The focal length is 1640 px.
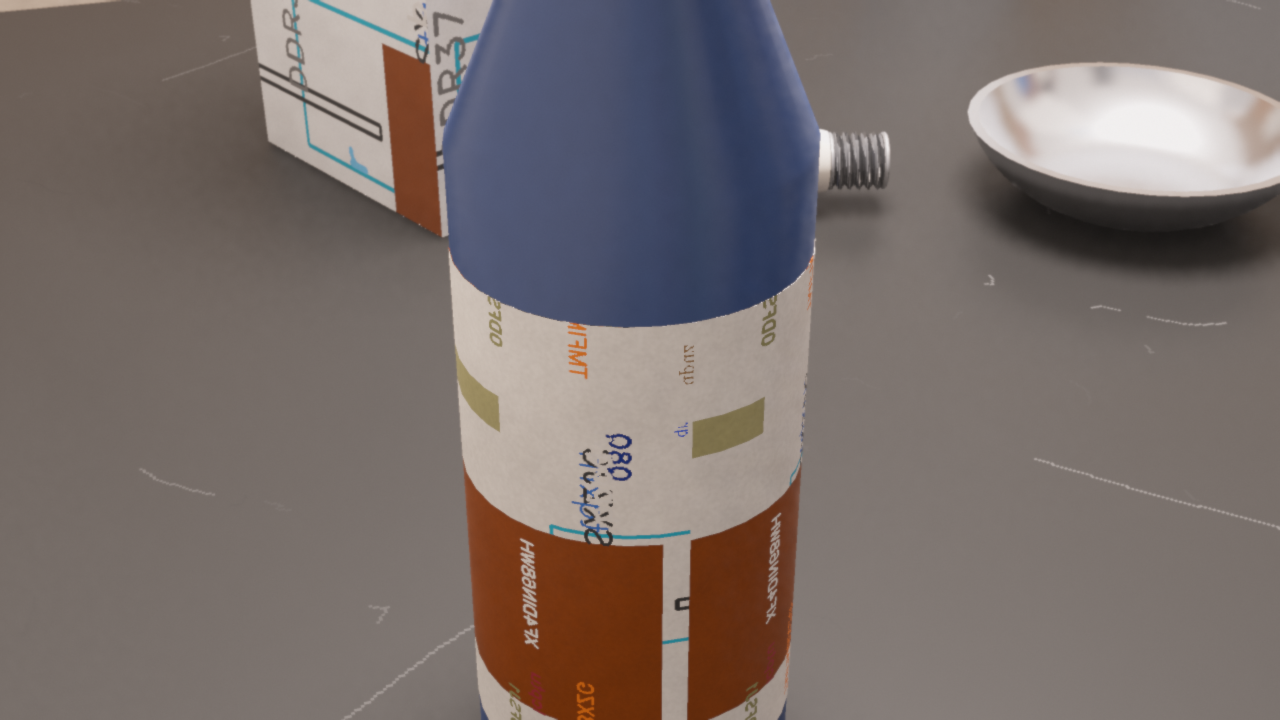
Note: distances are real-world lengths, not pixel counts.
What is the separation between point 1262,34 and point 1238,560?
1.072 ft

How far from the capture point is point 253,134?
52.3 centimetres

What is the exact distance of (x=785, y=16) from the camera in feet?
2.026

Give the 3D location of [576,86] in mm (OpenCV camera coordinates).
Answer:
(-8, -35, 208)

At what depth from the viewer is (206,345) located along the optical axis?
410 millimetres

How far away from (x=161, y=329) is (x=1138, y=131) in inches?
11.64

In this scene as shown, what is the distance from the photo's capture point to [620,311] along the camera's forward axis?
217mm

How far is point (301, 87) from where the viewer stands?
1.602 ft

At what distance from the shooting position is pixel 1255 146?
483 millimetres

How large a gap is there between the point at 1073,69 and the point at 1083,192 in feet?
0.281

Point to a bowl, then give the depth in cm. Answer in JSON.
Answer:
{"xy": [1132, 143], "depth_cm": 50.4}

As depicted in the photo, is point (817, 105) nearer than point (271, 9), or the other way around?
point (271, 9)

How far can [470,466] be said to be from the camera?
0.250 m

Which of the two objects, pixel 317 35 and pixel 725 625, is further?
pixel 317 35

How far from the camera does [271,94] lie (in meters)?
0.504

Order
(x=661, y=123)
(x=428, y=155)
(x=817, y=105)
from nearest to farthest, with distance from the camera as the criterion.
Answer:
(x=661, y=123)
(x=428, y=155)
(x=817, y=105)

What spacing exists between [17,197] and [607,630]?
31.0 cm

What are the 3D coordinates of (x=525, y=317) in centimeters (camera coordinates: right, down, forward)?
(-1.5, -0.6, 22.2)
